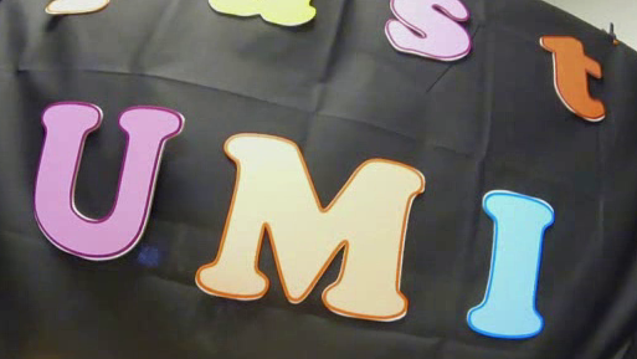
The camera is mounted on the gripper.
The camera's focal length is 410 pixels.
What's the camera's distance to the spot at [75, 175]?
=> Seen from the camera, the spot at [75, 175] lies at a depth of 66.1cm.
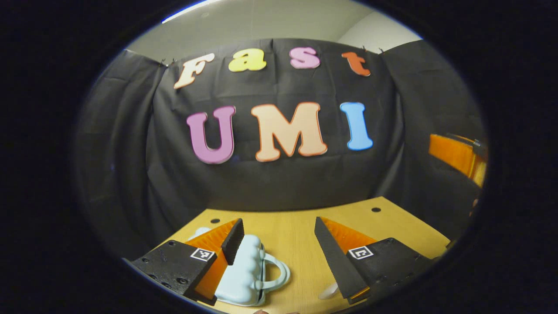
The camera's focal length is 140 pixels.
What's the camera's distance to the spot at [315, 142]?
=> Seen from the camera, the spot at [315, 142] lies at a depth of 64.0cm.
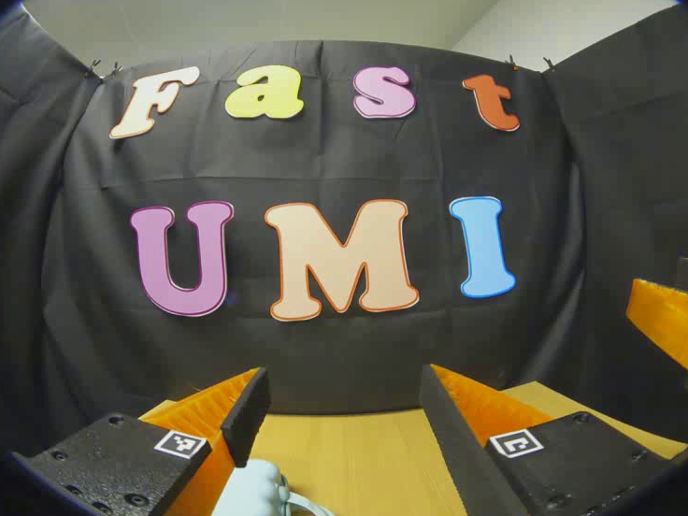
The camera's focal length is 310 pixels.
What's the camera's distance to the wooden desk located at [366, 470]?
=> Seen from the camera, the wooden desk located at [366, 470] lies at a depth of 44.3cm.
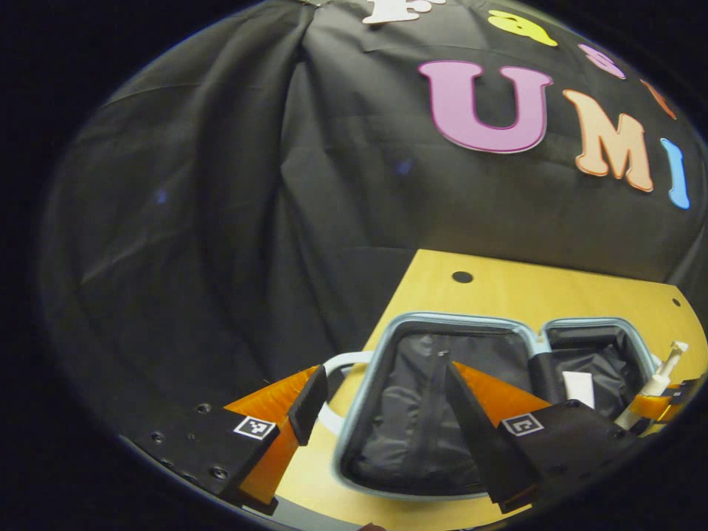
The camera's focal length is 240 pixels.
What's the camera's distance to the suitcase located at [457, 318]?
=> Seen from the camera, the suitcase located at [457, 318] lies at a depth of 33.5cm.
